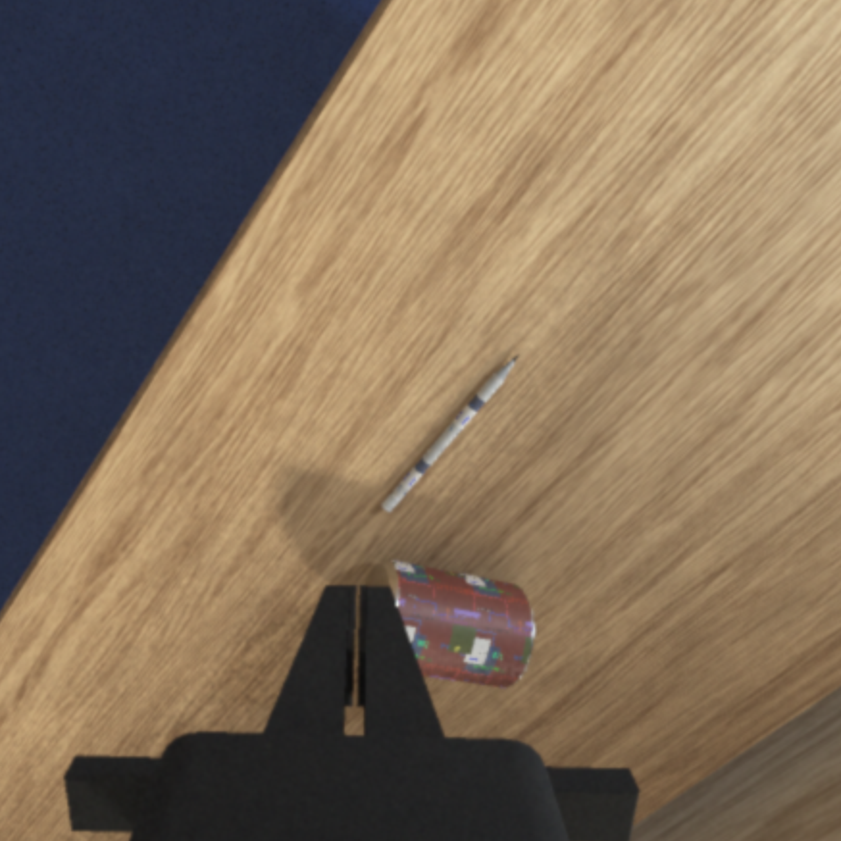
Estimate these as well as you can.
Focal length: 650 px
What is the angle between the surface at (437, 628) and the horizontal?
approximately 39 degrees
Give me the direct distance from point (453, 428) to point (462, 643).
approximately 14.4cm
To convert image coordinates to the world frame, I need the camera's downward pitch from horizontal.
approximately 57 degrees
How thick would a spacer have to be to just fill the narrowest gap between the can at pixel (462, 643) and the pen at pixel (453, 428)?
approximately 3.6cm
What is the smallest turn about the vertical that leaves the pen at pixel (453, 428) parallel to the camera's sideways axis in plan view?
approximately 52 degrees
